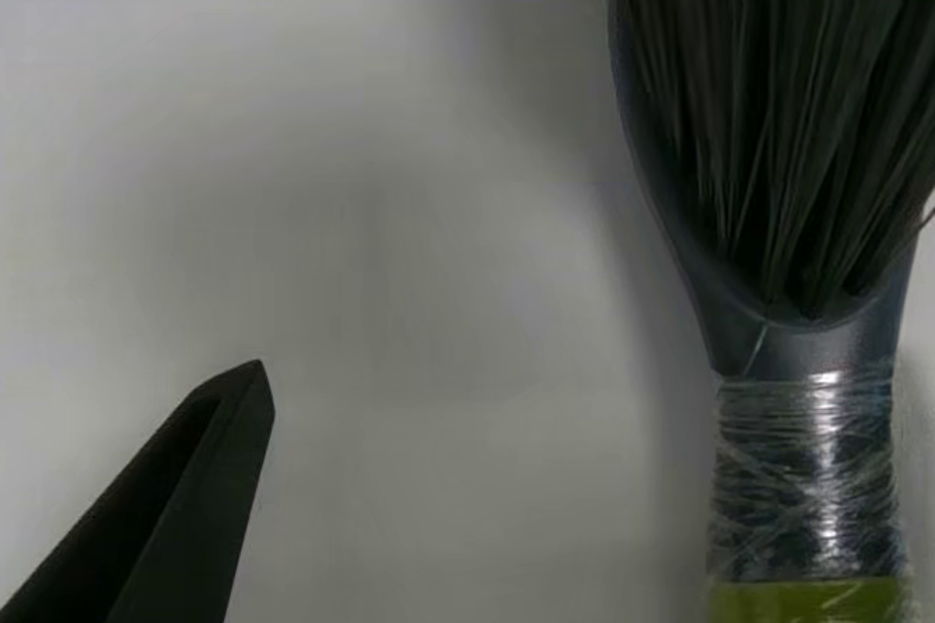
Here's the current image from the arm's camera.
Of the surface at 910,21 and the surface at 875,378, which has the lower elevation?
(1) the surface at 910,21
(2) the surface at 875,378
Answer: 2
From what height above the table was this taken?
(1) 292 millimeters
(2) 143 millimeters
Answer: 2
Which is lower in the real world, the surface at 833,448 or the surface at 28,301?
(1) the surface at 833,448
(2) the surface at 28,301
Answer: 2
